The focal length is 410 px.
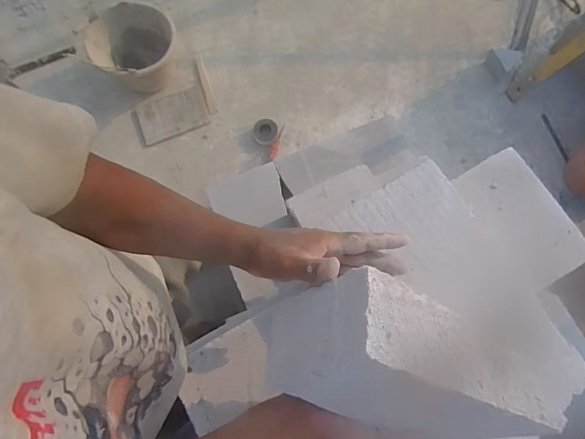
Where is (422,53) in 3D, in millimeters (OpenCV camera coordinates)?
(468, -601, 1480)

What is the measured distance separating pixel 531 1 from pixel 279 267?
1621mm

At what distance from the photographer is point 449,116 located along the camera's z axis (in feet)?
4.70

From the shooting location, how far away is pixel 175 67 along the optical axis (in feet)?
4.87

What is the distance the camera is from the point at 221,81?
1501 millimetres

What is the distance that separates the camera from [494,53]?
1.47 m

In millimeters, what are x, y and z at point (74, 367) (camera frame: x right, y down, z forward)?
(-146, 99, 275)

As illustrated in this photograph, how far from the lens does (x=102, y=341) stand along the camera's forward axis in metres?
0.30

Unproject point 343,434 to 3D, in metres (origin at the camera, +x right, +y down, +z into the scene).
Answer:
(0.046, 0.192, 0.367)

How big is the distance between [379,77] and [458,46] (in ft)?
1.00

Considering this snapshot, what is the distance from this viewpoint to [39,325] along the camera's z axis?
238mm

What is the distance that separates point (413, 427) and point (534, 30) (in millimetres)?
1658

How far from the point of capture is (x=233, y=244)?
39.2cm

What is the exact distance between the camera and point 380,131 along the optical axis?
126.6 cm

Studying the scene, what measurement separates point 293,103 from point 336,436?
1.25 meters

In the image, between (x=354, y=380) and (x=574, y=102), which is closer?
(x=354, y=380)

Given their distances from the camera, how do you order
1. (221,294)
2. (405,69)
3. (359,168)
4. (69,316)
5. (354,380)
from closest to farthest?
1. (69,316)
2. (354,380)
3. (359,168)
4. (221,294)
5. (405,69)

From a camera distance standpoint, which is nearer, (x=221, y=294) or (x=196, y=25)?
(x=221, y=294)

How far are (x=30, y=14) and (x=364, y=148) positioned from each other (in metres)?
1.44

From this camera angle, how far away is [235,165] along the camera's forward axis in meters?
1.43

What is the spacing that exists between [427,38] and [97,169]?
142.4 centimetres

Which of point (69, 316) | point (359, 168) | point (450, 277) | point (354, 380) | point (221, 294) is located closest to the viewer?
point (69, 316)
